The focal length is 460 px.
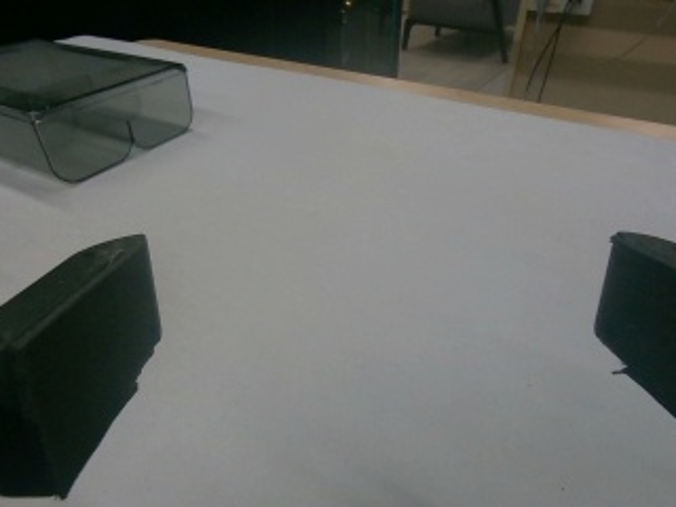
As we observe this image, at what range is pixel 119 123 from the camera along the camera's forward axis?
12.30 inches

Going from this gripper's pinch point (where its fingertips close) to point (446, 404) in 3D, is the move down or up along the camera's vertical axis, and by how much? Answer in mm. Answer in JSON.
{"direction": "down", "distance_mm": 46}

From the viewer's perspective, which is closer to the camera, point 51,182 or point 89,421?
point 89,421

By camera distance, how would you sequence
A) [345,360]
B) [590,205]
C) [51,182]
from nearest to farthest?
[345,360], [590,205], [51,182]

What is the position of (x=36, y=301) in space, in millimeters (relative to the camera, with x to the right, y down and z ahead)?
(-41, 6, 63)

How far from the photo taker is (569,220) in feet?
0.836

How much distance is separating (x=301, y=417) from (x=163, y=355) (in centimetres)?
6.2

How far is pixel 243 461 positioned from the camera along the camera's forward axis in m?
0.144

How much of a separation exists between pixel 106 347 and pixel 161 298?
0.145 meters

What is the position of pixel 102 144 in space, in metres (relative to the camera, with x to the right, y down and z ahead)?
(-0.157, -0.073, 0.307)

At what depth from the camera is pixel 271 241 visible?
24.3 cm

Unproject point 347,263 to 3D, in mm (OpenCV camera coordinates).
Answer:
(5, 5, 227)

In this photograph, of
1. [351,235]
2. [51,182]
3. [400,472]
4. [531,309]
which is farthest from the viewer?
[51,182]

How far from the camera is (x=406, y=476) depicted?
139 millimetres

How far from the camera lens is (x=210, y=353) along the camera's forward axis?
0.594ft

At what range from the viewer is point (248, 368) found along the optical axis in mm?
175

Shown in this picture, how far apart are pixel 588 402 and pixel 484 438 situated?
0.042 metres

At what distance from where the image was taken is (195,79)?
484 mm

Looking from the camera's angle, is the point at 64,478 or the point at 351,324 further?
the point at 351,324

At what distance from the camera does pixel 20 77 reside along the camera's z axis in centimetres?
34.4

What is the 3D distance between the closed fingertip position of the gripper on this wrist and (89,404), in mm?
67

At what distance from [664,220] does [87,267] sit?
0.286m

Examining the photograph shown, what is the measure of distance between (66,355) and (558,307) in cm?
19.1

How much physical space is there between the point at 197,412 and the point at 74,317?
10.8cm

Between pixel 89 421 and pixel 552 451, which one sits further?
pixel 552 451

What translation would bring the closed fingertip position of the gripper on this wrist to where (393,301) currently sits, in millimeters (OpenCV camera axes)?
(15, 15, 92)

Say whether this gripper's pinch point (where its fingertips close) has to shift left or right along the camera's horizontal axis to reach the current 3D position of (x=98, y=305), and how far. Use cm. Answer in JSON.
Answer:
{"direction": "left", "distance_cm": 4.6}
